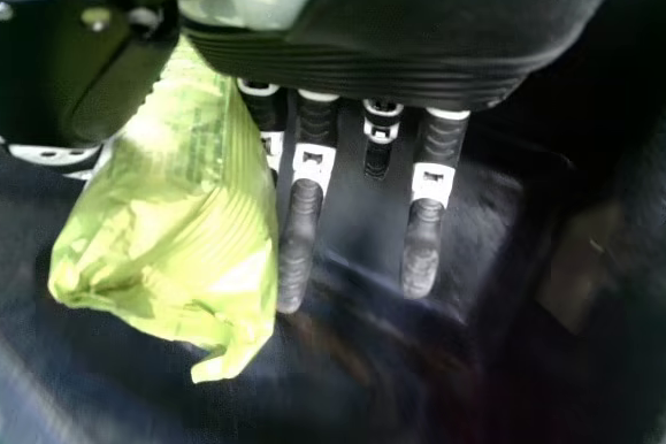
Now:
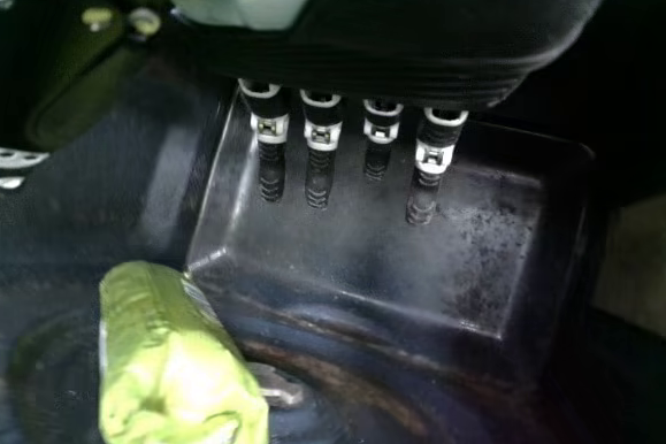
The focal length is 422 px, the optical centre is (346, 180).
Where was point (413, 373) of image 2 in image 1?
[376, 335]
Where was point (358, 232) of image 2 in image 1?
[352, 206]
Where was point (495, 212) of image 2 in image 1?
[476, 206]
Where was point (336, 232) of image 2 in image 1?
[333, 203]
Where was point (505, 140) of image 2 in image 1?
[493, 143]
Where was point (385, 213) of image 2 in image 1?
[378, 192]
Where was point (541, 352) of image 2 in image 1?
[494, 339]
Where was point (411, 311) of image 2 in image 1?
[387, 282]
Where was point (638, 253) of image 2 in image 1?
[572, 258]
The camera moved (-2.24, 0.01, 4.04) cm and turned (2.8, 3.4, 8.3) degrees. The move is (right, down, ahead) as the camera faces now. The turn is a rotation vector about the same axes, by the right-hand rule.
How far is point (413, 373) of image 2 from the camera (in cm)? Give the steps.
Match in image 1: (376, 335)
Lens distortion: too large to triangulate
Depth by eye: about 26.4 cm
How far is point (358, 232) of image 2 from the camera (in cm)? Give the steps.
Match in image 1: (352, 206)
Lens distortion: small
Corrected for the turn = (352, 206) rotated by (-2.8, -3.4, -8.3) degrees = (332, 227)
Disparity in x = 332 - 358 = -26 px
Pixels from centre = 332 - 346 = -14 px
Depth = (focal length * move right - pixels from centre * move ahead) / disparity = (422 * (-2.24) - (-14) * 4.04) / (-26) = (-945.28 - (-56.56)) / (-26) = -888.72 / (-26) = 34.2 cm
